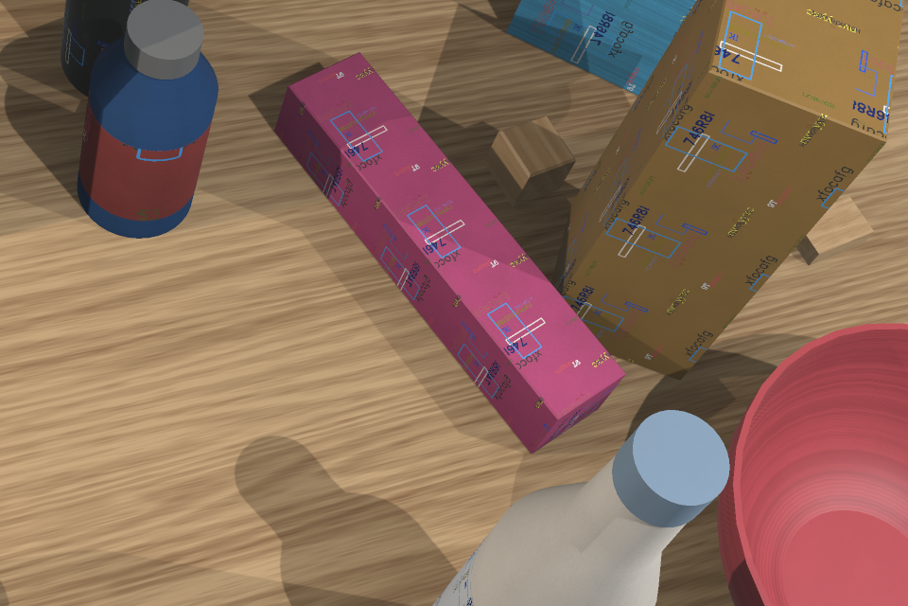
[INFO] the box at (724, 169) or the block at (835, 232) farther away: The block
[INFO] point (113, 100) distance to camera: 25.4 inches
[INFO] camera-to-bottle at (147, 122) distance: 25.5 inches
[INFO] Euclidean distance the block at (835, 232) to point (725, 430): 5.2 inches
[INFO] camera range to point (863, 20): 24.4 inches
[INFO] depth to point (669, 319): 28.3 inches
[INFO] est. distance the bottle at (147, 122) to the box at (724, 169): 9.1 inches
